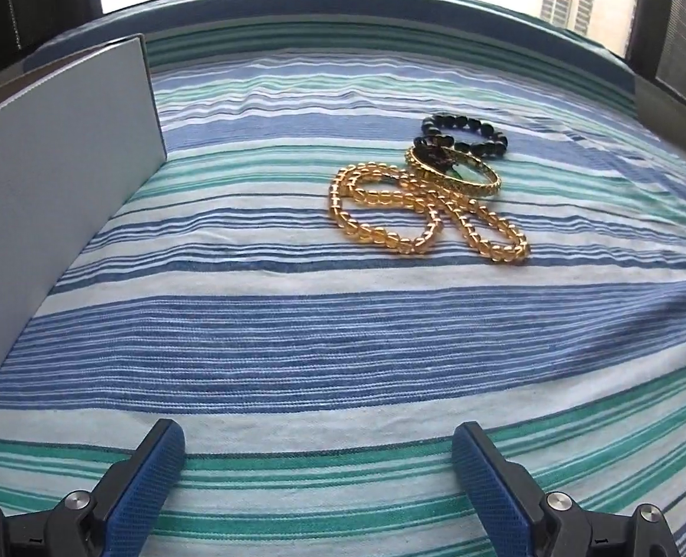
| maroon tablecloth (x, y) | Maroon tablecloth not found |
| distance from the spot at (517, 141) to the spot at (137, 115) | 31.2cm |
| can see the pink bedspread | No |
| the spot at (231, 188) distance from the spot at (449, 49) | 52.2cm |
